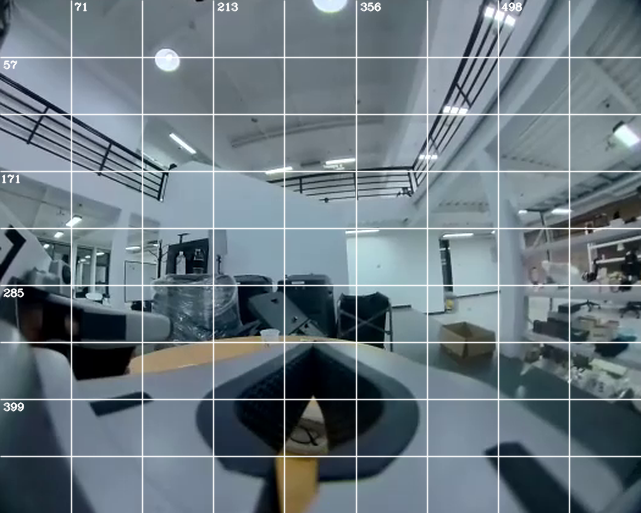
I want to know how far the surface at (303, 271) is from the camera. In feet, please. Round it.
Approximately 8 ft
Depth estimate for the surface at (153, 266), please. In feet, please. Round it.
Approximately 11 ft
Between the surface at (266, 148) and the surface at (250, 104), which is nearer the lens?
The surface at (250, 104)
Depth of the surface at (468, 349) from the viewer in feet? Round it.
Approximately 5 ft
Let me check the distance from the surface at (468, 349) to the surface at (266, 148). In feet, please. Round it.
Approximately 22 ft
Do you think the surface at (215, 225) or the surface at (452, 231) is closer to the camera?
The surface at (215, 225)
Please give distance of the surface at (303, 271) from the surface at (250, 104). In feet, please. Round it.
Approximately 15 ft
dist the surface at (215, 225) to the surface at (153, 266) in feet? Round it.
Approximately 7 ft
